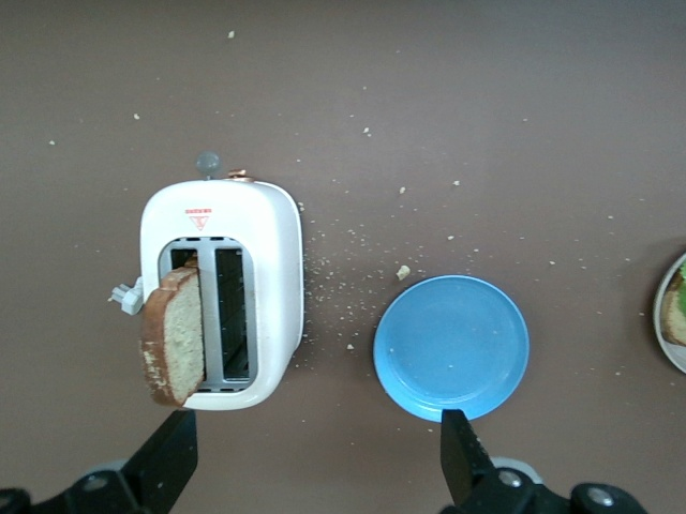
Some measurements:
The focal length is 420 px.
(1) what in-plane offset gets the end effector aligned with the white toaster near x=273, y=278 in the wrist cam view
Report lengths in centimetres. Roughly is fine. Count right and down as positive.
Solution: (-6, -3)
(2) Which way should the end effector shift to line up with the blue plate near x=450, y=345, left or right?
Solution: right
(3) The white toaster near x=273, y=278: how far in front of the fingers, along the direction the hand points in centimetres? Roughly is fine.
Solution: 22
(4) What distance along the pointing axis separates the jaws from the blue plate near x=450, y=345 in centimetres? Roughly is fine.
Solution: 38
